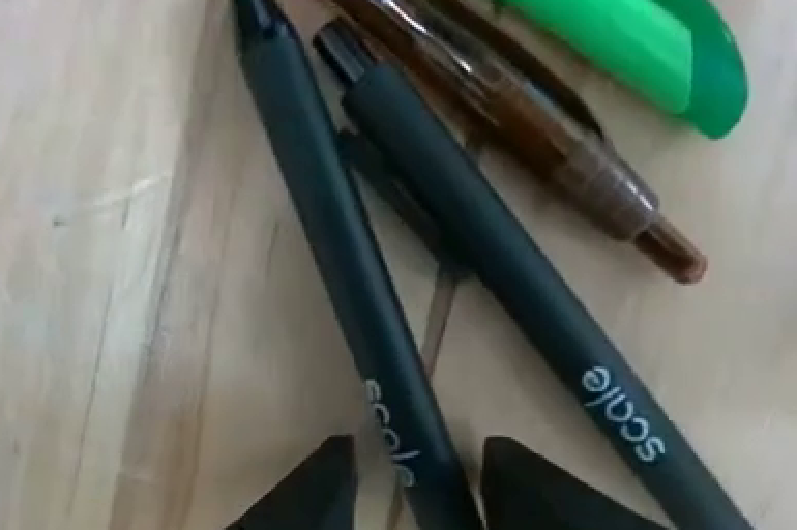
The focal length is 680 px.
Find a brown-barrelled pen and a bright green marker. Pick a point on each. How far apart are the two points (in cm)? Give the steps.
Brown-barrelled pen: pixel (539, 133), depth ≈ 9.3 cm
Bright green marker: pixel (651, 40), depth ≈ 9.2 cm
Difference in the image plane ≈ 2.0 cm
Depth difference = 9.3 - 9.2 = 0.1 cm
Straight-line distance = √(difference in the image plane² + depth difference²) = √(2.0² + 0.1²) = 2.0 cm
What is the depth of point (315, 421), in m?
0.097
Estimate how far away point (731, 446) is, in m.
0.105
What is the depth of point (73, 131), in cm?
9.0
